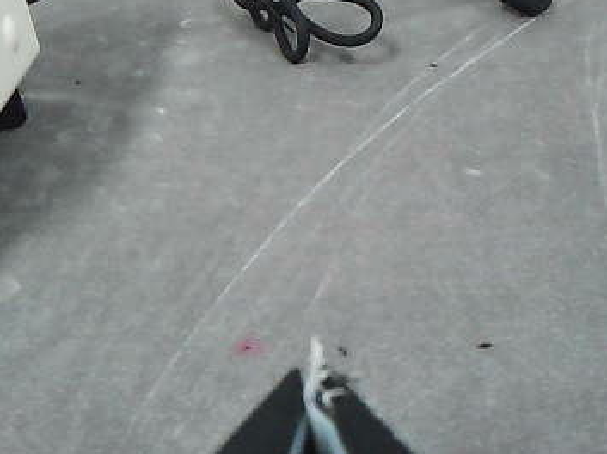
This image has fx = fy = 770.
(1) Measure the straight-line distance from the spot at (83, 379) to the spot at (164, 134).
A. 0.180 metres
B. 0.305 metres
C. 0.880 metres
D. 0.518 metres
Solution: A
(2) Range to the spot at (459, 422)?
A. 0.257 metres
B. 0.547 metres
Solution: A
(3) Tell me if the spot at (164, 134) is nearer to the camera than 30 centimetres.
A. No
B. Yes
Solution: A
